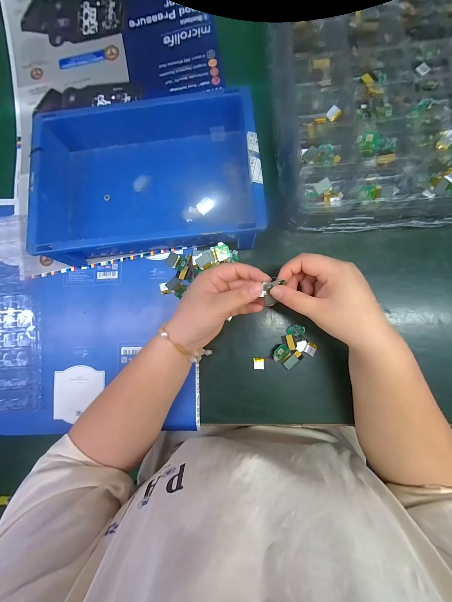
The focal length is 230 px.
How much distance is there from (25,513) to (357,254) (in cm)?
48.1

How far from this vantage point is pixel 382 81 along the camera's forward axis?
1.021 feet

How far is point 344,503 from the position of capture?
0.198 meters

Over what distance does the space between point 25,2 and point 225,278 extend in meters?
0.670

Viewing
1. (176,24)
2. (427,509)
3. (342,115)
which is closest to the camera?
(427,509)

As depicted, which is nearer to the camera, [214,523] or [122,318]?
[214,523]

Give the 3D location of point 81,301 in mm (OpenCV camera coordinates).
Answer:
(-220, 1, 344)

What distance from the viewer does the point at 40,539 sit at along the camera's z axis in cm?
18.1

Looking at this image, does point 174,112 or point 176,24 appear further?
point 176,24

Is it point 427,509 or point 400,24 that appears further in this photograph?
point 400,24

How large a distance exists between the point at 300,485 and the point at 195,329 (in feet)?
0.582

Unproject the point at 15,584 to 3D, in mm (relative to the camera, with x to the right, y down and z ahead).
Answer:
(-146, 196, 156)

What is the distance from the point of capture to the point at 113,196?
1.147 feet

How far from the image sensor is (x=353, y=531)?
0.580 ft

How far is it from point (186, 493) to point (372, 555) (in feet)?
0.489

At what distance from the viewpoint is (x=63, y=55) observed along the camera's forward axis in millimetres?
414

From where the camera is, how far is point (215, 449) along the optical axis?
253 mm

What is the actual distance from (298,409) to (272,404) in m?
0.036

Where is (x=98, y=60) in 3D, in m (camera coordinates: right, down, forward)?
(-0.230, -0.434, 0.406)

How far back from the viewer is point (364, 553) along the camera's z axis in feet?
0.548

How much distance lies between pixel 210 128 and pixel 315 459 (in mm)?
475

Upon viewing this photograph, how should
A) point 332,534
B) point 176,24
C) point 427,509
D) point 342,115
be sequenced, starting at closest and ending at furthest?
point 332,534 < point 427,509 < point 342,115 < point 176,24

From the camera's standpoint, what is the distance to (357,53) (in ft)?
1.047
